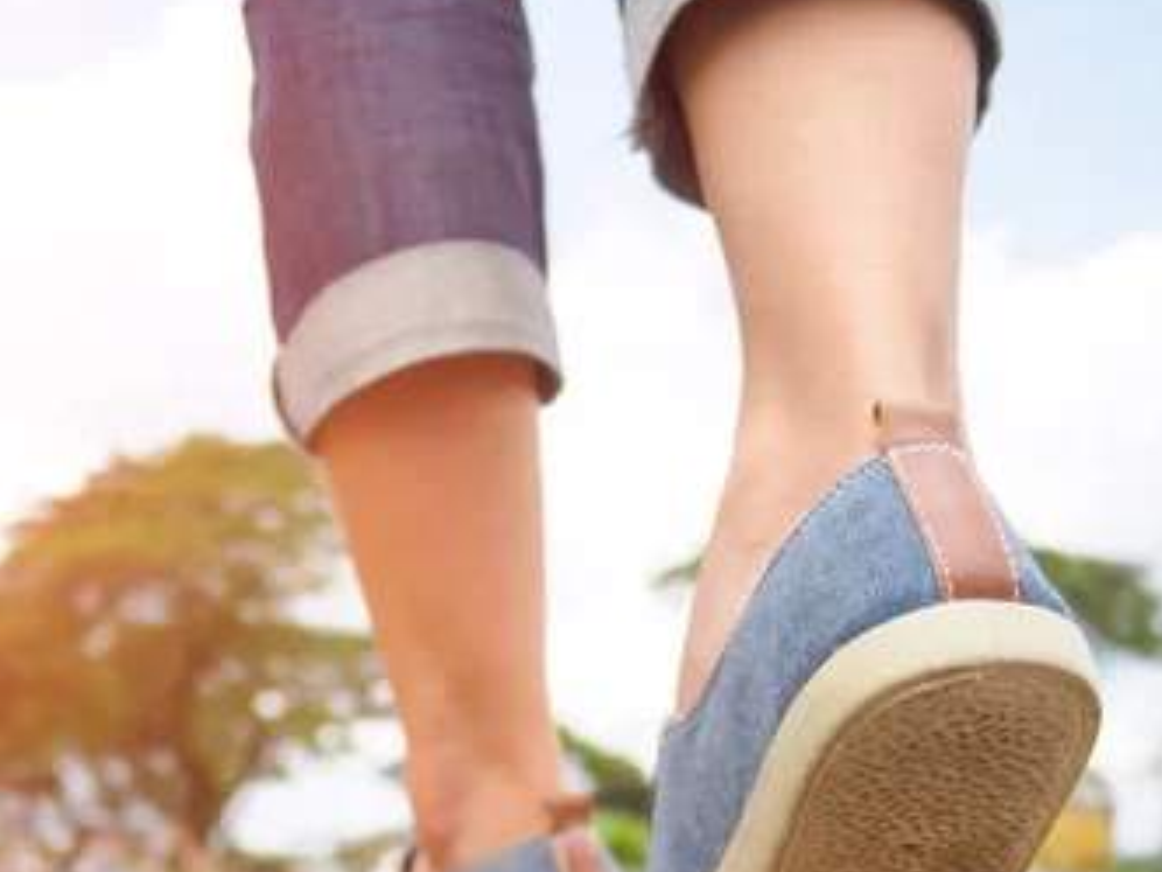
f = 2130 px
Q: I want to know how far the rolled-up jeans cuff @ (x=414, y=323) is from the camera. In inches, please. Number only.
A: 38.8
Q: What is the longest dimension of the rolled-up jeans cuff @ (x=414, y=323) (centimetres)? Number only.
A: 13.3
